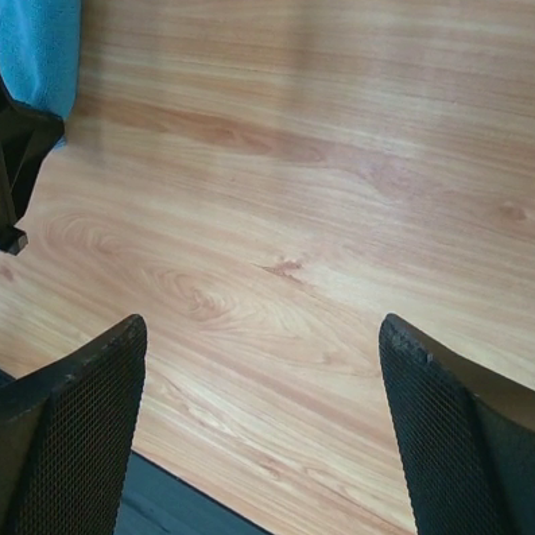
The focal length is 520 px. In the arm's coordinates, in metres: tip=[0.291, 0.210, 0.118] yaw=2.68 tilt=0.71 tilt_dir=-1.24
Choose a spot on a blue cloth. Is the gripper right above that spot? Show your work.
Blue cloth: pixel (18, 3)
Going straight down, the gripper lands at: (387, 227)
Offset right in the image ≈ -0.205 m
Offset up in the image ≈ 0.098 m
Image right, in the arm's axes = (cos(yaw), sin(yaw)) = (cos(2.68), sin(2.68)) = (-0.895, 0.445)
Image up, in the arm's axes = (-sin(yaw), cos(yaw)) = (-0.445, -0.895)
Move = offset right * image right + offset up * image up = -0.205 * (-0.895, 0.445) + 0.098 * (-0.445, -0.895) = (0.140, -0.179) m
Goal = tip + move = (0.291, 0.210) + (0.140, -0.179) = (0.431, 0.031) m
Distance to move = sqrt(0.140^2 + (-0.179)^2) = 0.227 m
Lined up (within 0.02 m)? 0.227 >= 0.02, so no
